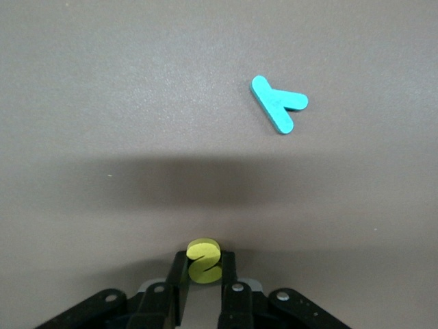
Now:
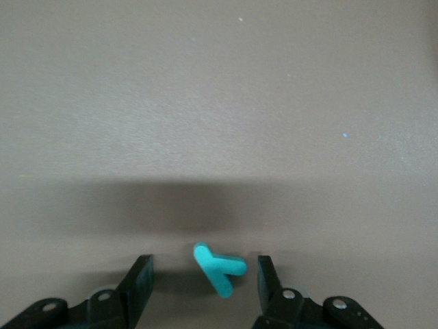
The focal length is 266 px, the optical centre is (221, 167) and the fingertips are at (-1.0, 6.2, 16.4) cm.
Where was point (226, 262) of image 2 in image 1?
[286, 95]
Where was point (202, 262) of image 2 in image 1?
[261, 92]
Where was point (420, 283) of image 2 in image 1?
out of view
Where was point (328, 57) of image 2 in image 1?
out of view
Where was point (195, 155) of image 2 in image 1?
out of view
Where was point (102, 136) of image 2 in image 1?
out of view
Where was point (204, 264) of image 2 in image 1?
[263, 95]
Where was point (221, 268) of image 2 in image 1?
[281, 100]
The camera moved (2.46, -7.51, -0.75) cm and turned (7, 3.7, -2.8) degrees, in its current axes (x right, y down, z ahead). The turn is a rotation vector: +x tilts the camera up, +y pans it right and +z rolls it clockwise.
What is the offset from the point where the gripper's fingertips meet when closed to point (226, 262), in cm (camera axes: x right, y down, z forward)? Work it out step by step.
In image 1: (286, 95)
Lens distortion: small
Without the rotation = (286, 95) rotated by (-7, -3.7, 2.8) degrees = (269, 132)
Disparity in y = 132 - 262 = -130 px
Pixels from centre = 132 - 167 = -35 px
Depth = (focal length * move down - pixels from centre * move ahead) / disparity = (266 * (-7.51) - (-35) * (-0.75)) / (-130) = (-1997.66 - 26.25) / (-130) = -2023.91 / (-130) = 15.6 cm
Right of the camera = (x - centre x) * depth / focal length = (226 - 221) * 15.6 / 266 = 0.3 cm
Down from the camera = (y - centre y) * depth / focal length = (262 - 167) * 15.6 / 266 = 5.6 cm
Offset = (right, down, depth) - fingertips = (0.3, 5.6, 15.6) - (-1.0, 6.2, 16.4) = (1.3, -0.6, -0.8) cm
Would closing now pinch that exact spot? yes
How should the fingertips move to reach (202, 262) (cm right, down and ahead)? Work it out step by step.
In image 1: (261, 92)
Lens distortion: small
Without the rotation = (261, 92) rotated by (-7, -3.7, 2.8) degrees = (245, 128)
Disparity in y = 128 - 262 = -134 px
Pixels from centre = 128 - 167 = -39 px
Depth = (focal length * move down - pixels from centre * move ahead) / disparity = (266 * (-7.51) - (-39) * (-0.75)) / (-134) = (-1997.66 - 29.25) / (-134) = -2026.91 / (-134) = 15.1 cm
Right of the camera = (x - centre x) * depth / focal length = (202 - 221) * 15.1 / 266 = -1.1 cm
Down from the camera = (y - centre y) * depth / focal length = (262 - 167) * 15.1 / 266 = 5.4 cm
Offset = (right, down, depth) - fingertips = (-1.1, 5.4, 15.1) - (-1.0, 6.2, 16.4) = (-0.1, -0.8, -1.3) cm
Would closing now pinch that exact spot? yes
